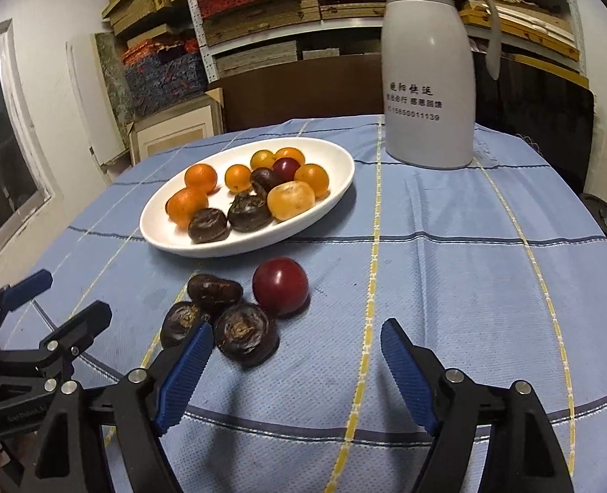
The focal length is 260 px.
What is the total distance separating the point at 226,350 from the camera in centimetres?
14.8

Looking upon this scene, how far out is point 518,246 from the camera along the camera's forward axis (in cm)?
18.6

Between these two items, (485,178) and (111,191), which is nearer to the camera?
(485,178)

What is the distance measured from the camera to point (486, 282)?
170mm

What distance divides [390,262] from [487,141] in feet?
1.196

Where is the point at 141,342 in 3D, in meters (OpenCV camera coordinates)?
(-0.134, 0.079, 0.177)

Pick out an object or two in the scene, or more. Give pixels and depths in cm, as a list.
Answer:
- round plum [281, 287]: 16.5 cm
- cloth [446, 287]: 17.5 cm

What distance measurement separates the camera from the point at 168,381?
0.226ft

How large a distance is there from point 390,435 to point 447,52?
0.373m

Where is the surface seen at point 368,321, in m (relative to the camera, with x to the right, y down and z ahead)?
(0.044, 0.050, 0.168)

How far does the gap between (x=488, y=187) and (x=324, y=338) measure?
0.905 ft

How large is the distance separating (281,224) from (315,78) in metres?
1.022

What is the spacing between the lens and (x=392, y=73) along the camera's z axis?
0.276 meters

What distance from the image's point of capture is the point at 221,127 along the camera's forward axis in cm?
109.2

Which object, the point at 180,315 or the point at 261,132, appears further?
the point at 261,132

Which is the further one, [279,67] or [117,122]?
[117,122]

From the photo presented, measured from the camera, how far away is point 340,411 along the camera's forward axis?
0.408 feet

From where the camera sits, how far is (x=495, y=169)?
293mm
